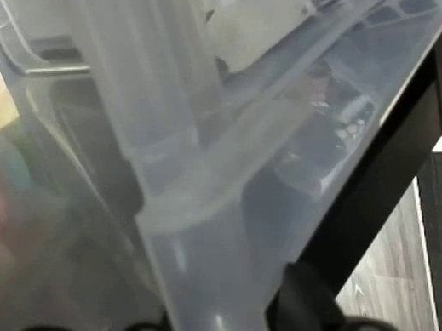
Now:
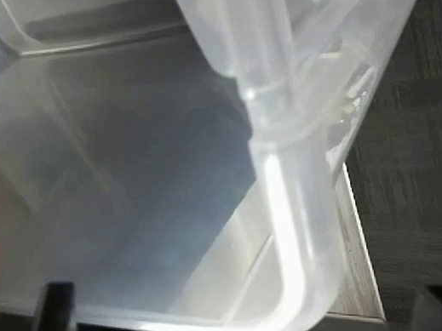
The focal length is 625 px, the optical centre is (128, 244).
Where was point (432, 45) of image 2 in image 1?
out of view
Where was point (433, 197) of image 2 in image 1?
out of view
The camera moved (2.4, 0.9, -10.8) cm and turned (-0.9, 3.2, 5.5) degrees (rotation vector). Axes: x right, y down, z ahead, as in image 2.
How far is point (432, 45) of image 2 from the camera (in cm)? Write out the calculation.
Same point in image 1: out of view, so can't triangulate
Depth ≈ 130.8 cm
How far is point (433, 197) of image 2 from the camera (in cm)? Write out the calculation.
Same point in image 1: out of view, so can't triangulate
Depth ≈ 153.5 cm
